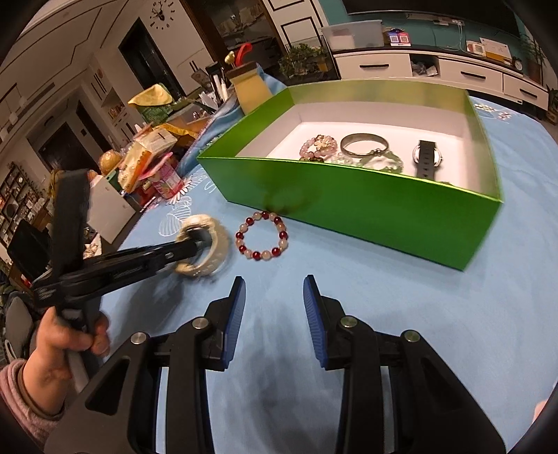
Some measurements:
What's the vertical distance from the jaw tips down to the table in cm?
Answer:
3.6 cm
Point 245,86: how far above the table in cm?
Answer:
9.0 cm
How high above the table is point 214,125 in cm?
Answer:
4.7 cm
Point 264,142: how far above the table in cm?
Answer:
2.0 cm
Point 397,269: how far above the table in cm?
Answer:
0.0 cm
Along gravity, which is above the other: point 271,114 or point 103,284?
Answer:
Point 103,284
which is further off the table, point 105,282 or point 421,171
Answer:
Point 105,282
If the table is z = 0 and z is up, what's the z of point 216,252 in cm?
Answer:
2.1 cm
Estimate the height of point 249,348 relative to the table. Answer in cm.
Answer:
0.0 cm
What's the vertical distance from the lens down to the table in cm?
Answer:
15.0 cm
